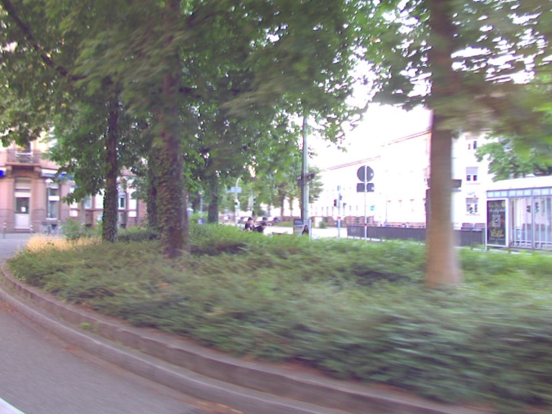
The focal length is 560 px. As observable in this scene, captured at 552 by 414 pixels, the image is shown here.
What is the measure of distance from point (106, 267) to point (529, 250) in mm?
6766

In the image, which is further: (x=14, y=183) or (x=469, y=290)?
(x=14, y=183)

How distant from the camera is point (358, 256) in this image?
9662 mm

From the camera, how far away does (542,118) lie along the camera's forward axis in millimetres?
6039

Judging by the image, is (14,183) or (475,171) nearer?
(14,183)

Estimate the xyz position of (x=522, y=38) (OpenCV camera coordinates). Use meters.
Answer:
(2.29, -1.53, 5.47)

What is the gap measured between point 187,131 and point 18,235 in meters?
33.1

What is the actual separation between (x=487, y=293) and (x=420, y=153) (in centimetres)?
5618

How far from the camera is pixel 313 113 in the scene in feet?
31.3

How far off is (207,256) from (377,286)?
4018 millimetres

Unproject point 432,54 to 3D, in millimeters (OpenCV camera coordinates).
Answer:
(1451, -1390, 5419)

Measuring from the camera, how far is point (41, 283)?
9.13 m

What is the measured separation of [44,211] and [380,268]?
34485 mm

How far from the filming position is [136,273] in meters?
8.51

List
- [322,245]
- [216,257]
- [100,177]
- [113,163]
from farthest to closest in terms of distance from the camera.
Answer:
[100,177] > [113,163] > [216,257] > [322,245]

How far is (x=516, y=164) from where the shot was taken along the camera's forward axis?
5150 cm

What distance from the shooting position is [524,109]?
20.2ft

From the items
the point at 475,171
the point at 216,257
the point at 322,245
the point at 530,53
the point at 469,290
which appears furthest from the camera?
the point at 475,171

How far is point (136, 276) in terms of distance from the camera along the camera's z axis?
29.4ft

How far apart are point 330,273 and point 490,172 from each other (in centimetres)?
4852

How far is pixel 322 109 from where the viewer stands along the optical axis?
837 centimetres

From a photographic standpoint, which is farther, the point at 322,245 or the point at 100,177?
the point at 100,177

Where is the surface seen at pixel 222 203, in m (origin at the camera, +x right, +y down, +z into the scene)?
(-2.98, -0.20, 30.66)
